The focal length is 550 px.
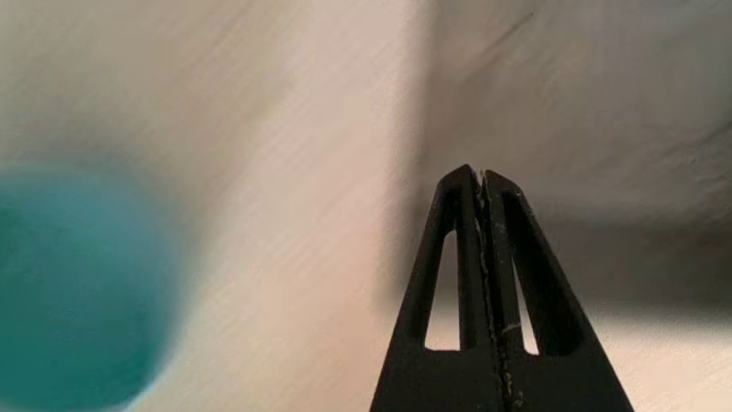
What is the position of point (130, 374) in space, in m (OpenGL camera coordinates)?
(-0.122, -0.088, -0.298)

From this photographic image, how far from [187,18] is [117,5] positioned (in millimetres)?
32

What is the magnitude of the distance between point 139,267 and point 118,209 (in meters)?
0.032

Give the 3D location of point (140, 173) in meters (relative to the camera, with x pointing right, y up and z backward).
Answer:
(-0.113, 0.016, -0.288)

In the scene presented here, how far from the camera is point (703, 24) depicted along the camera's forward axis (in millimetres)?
316

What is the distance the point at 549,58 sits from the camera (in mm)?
316

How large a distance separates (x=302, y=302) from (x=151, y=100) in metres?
0.129

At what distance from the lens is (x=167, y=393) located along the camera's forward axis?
12.35 inches

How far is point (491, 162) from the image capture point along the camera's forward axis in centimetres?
32.6

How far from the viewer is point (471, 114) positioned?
320 mm

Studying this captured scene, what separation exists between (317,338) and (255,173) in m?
0.098

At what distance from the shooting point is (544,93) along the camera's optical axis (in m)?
0.320

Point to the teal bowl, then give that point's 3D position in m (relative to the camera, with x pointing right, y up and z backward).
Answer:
(28, 294), at (-0.169, -0.045, -0.293)

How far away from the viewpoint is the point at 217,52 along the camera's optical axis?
28.1cm

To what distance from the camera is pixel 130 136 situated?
28.5cm
